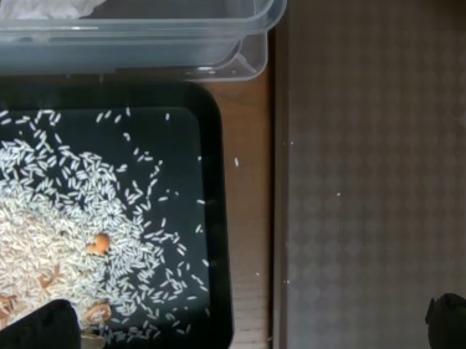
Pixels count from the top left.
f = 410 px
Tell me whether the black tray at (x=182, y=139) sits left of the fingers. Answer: Yes.
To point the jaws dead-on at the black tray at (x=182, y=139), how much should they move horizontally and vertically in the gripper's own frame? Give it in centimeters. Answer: left 4.9, down 3.4
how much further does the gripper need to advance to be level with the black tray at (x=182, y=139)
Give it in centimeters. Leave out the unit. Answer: 20.5
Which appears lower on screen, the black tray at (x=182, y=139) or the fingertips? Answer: The fingertips.
